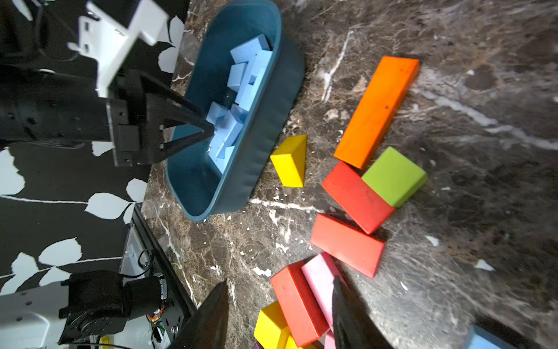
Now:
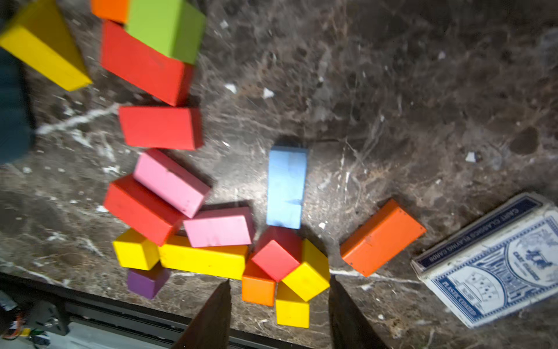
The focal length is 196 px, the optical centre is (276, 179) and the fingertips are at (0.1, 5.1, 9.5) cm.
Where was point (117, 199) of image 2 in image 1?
[284, 280]
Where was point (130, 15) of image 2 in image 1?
[369, 168]
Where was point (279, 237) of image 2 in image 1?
out of view
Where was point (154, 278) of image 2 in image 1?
out of view
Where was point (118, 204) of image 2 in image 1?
[282, 285]
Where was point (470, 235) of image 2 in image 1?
out of view
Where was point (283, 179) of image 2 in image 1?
out of view
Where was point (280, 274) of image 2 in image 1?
out of view
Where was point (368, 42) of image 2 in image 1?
out of view
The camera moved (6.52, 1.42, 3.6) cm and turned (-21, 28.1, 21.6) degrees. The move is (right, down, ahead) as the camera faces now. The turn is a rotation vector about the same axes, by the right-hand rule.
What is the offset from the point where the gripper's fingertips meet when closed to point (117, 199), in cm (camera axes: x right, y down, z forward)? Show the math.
Match in image 1: (284, 280)
Lens distortion: small
Corrected for the turn = (284, 280) rotated by (21, -28.1, -21.6) degrees = (211, 213)
Disparity in x = 211 - 117 = 94 px
Pixels from centre = 211 - 276 = -65 px
Depth = (focal length × move right - pixels from centre × move ahead) / disparity = (196 × 6.52 - (-65) × 3.6) / 94 = (1277.92 - (-234)) / 94 = 1511.92 / 94 = 16.1 cm
Right of the camera = (x - centre x) × depth / focal length = (117 - 276) × 16.1 / 196 = -13.1 cm
Down from the camera = (y - centre y) × depth / focal length = (199 - 179) × 16.1 / 196 = 1.6 cm
From the fingertips = (right, down, depth) - fingertips = (-13.1, 1.6, 16.1) - (0.1, 5.1, 9.5) = (-13.2, -3.5, 6.6) cm
Between the fingers? no
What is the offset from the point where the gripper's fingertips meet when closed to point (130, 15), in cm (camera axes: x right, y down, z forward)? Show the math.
Match in image 1: (369, 168)
Lens distortion: small
Corrected for the turn = (369, 168) rotated by (21, -28.1, -21.6) degrees = (247, 79)
Disparity in x = 247 - 130 = 117 px
Pixels from centre = 247 - 276 = -29 px
Depth = (focal length × move right - pixels from centre × move ahead) / disparity = (196 × 6.52 - (-29) × 3.6) / 117 = (1277.92 - (-104.4)) / 117 = 1382.32 / 117 = 11.8 cm
Right of the camera ≈ -8.8 cm
Down from the camera ≈ -9.3 cm
From the fingertips = (right, down, depth) - fingertips = (-8.8, -9.3, 11.8) - (0.1, 5.1, 9.5) = (-8.9, -14.4, 2.3) cm
Between the fingers? no
